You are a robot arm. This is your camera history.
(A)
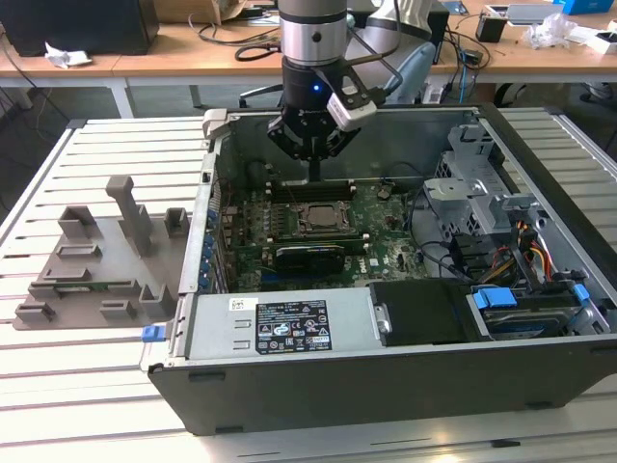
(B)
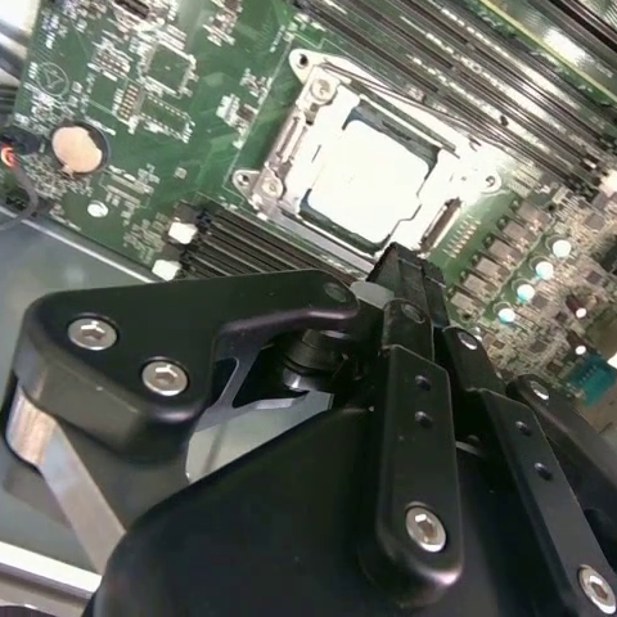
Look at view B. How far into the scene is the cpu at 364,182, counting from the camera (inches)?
I'd say 8.7 in.

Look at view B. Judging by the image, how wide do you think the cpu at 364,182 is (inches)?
Roughly 1.8 in.

